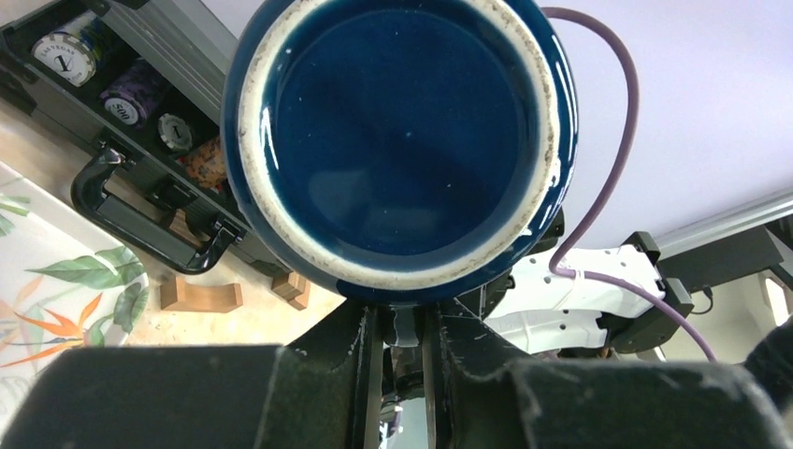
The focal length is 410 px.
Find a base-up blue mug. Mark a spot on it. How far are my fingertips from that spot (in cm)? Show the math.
Where the fingertips would meet: at (403, 277), depth: about 14.9 cm
Base-up blue mug: at (400, 126), depth: about 9.5 cm
Forward = object depth - fingertip depth = 9.5 - 14.9 = -5.4 cm
Right of the fingertips: about -0.1 cm
Down from the fingertips: about -4.2 cm
Straight-line distance = sqrt(forward^2 + right^2 + down^2) = sqrt((-5.4)^2 + (-0.1)^2 + (-4.2)^2) = 6.8 cm
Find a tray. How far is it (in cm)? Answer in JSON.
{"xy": [73, 275], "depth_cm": 32.0}
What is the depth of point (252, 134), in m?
0.089
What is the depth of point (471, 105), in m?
0.093
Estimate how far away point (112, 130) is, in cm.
34.4
